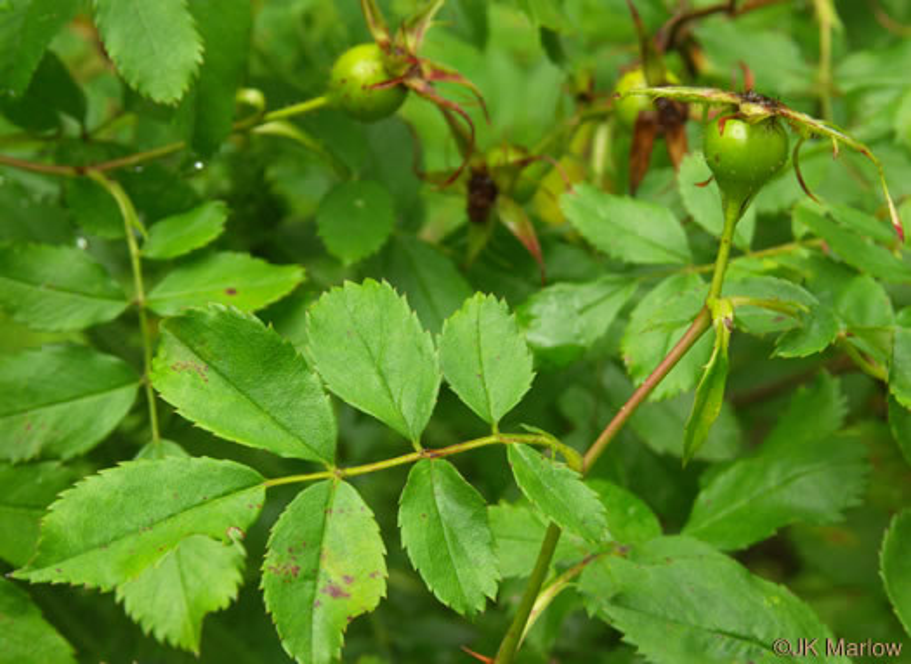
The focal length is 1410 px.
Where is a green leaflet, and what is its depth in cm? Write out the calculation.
Location: (141, 519)
Edge pixels: (14, 572), (261, 475)
Size in the image = √((261 − 14)² + (572 − 475)²) = 265 px
Real size ≈ 3.2 cm
Distance from the camera = focal length × real size / size in the image = 1410 × 3.2 / 265 = 17.0 cm
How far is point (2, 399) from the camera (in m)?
0.20
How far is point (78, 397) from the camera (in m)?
0.20
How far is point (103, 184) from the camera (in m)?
0.22
